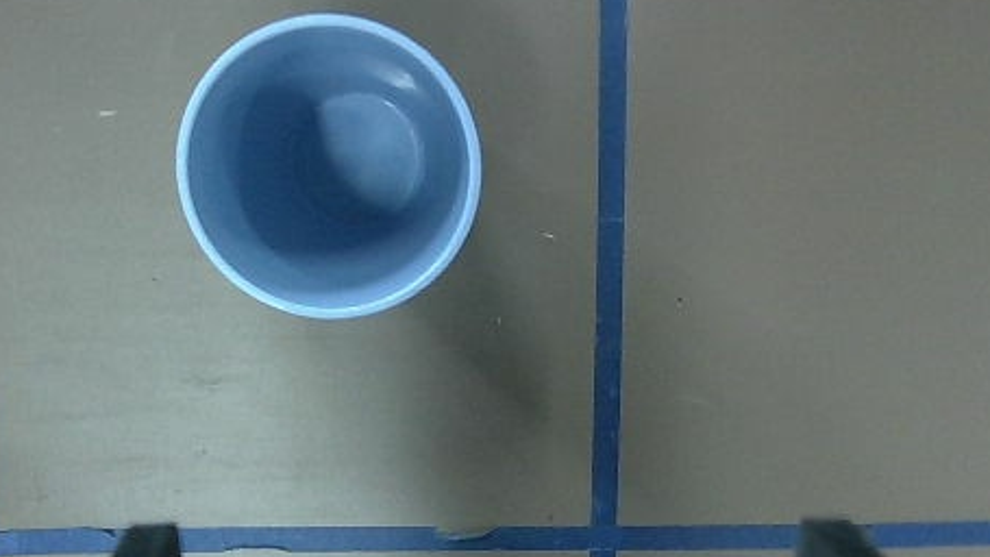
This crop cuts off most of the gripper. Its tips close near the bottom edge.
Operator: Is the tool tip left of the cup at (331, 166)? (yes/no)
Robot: no
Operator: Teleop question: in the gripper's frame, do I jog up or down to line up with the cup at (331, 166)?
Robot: up
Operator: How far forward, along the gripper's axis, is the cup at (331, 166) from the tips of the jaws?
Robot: 8.5 in
